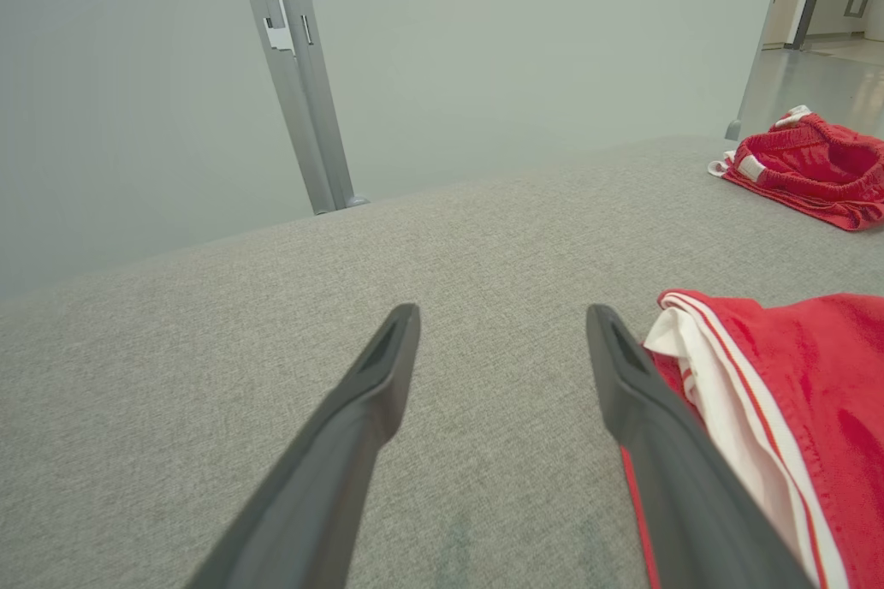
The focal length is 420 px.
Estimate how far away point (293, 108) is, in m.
0.56
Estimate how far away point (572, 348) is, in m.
0.21
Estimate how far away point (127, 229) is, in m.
0.53
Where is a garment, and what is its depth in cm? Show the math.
Location: (815, 165)
Edges: (816, 217), (852, 131)
Size in pixels = sqrt((852 - 816)^2 + (217 - 131)^2) = 93 px
Real size: about 7.8 cm
Depth = focal length * real size / size in pixels = 420 * 7.8 / 93 = 35.2 cm
